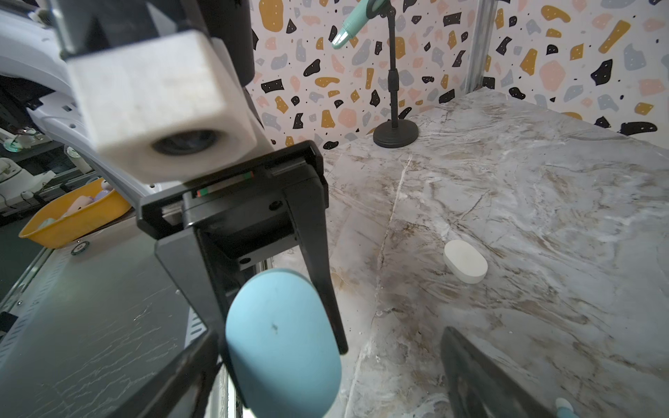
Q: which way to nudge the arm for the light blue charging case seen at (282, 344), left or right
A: left
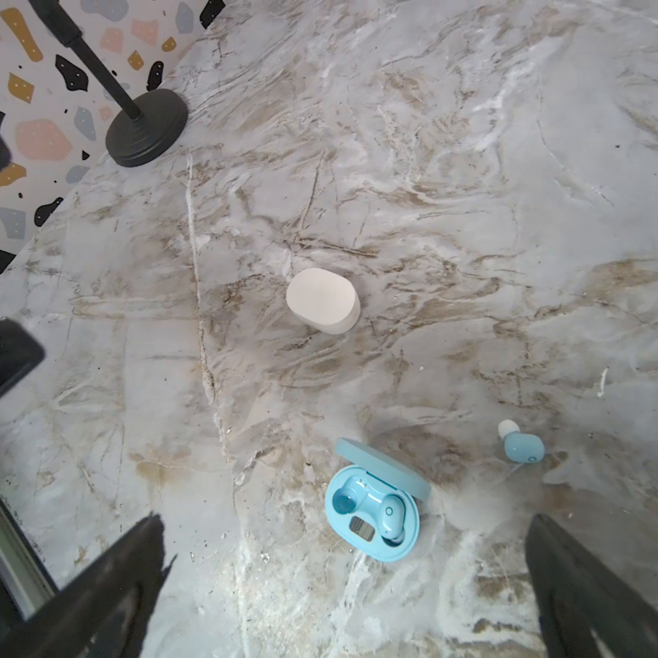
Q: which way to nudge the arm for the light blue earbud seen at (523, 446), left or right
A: right
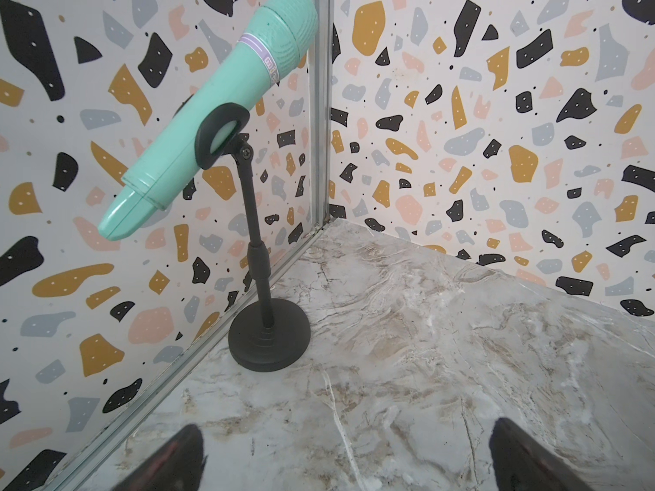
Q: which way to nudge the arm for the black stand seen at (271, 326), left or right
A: left
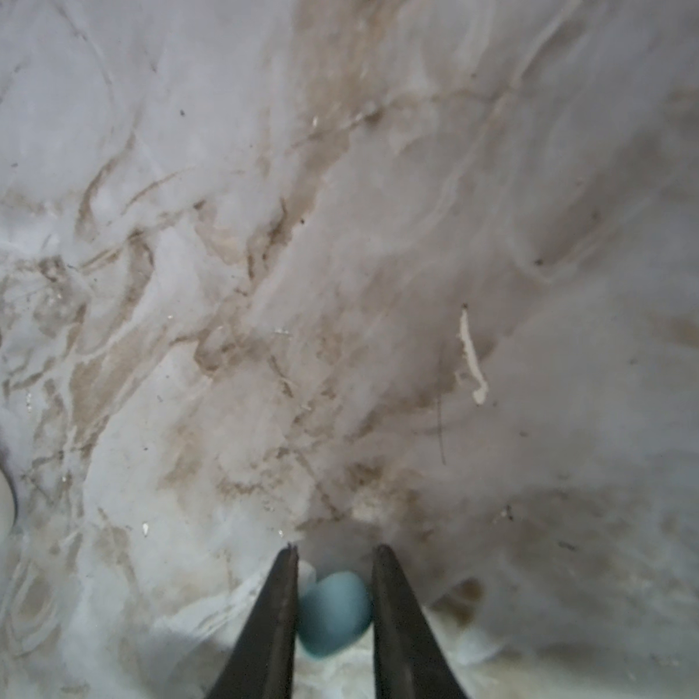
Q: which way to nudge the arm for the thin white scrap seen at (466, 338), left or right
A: right
